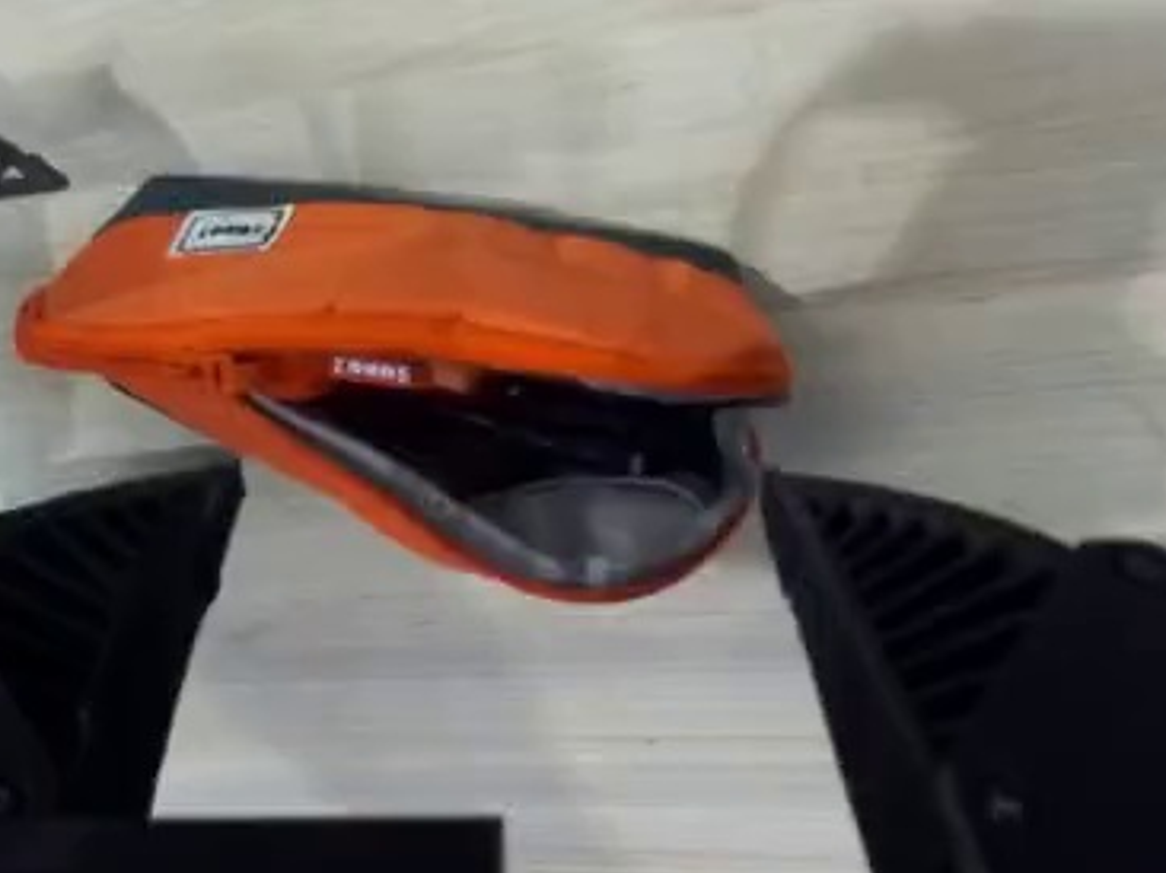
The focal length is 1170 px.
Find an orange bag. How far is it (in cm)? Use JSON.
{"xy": [514, 307], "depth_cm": 29.1}
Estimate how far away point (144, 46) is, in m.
0.41
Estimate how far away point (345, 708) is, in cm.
42.2
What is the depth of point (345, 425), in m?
0.32
